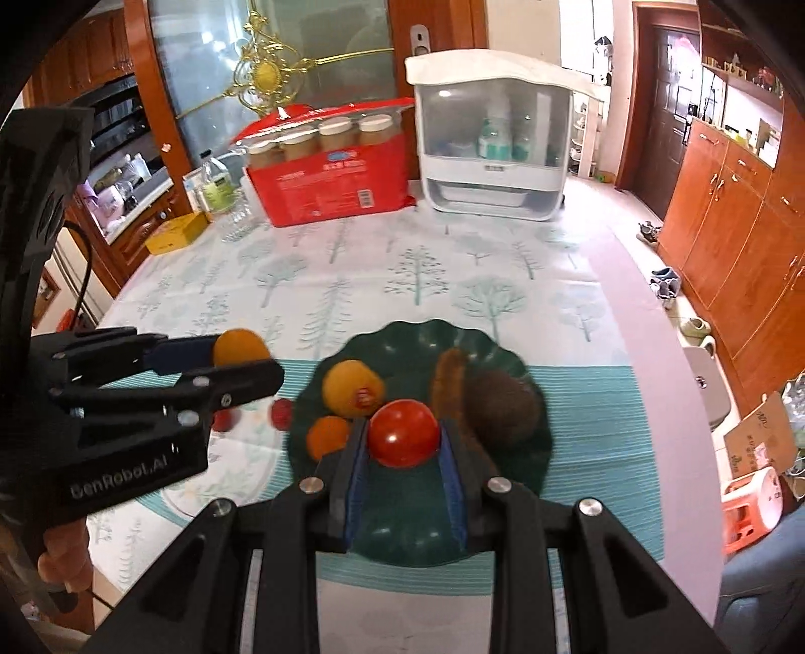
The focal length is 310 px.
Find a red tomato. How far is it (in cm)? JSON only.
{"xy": [404, 433], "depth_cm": 10.7}
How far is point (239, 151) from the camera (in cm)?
41.9
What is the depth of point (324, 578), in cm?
20.6
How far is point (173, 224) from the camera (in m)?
0.621
